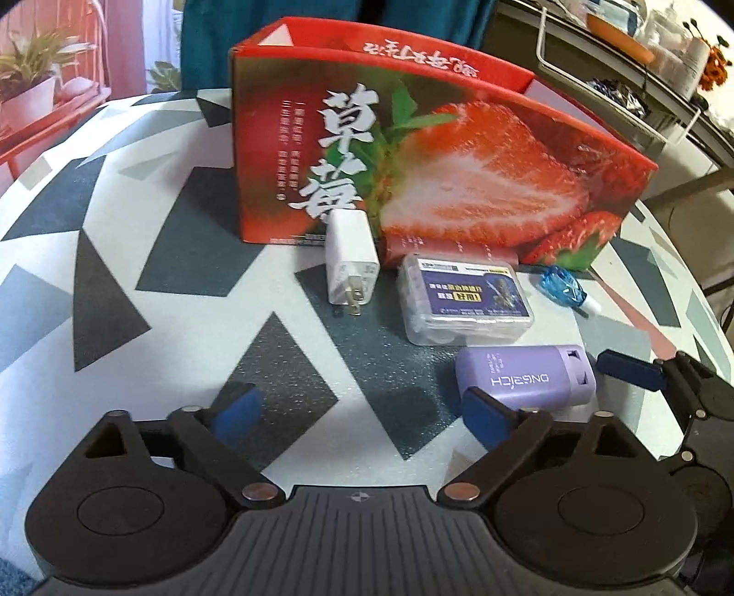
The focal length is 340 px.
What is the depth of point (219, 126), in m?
0.323
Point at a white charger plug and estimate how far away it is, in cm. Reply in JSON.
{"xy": [349, 256], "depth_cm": 17.6}
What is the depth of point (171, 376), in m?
0.154
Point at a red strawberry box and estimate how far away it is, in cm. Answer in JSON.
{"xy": [459, 183], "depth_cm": 19.2}
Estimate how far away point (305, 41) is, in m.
0.273
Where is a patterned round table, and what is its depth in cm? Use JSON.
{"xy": [138, 274], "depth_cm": 18.7}
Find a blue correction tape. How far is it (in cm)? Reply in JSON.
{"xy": [562, 284], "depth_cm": 23.3}
